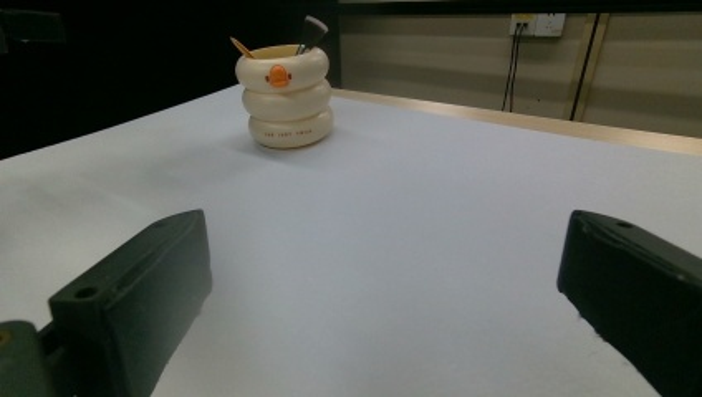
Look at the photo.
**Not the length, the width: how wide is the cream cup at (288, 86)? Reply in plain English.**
I'd put it at 9.7 centimeters.

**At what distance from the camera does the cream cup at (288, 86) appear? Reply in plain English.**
It's roughly 36.8 centimeters from the lens.

